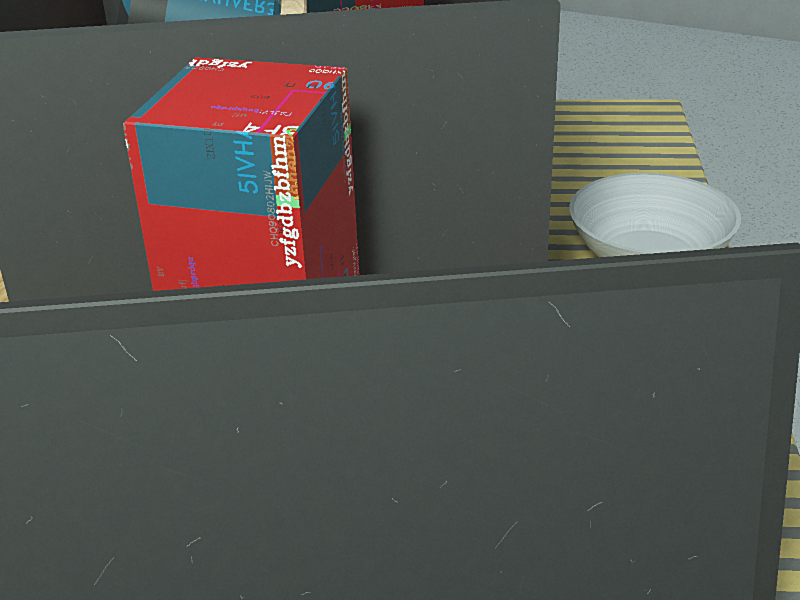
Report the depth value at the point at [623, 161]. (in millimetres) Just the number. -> 886
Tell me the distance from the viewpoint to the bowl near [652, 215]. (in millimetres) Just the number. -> 788
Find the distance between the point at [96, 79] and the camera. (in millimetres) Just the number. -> 541
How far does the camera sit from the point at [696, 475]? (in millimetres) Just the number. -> 385
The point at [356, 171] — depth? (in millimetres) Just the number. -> 583
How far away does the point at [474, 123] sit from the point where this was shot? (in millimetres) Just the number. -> 575
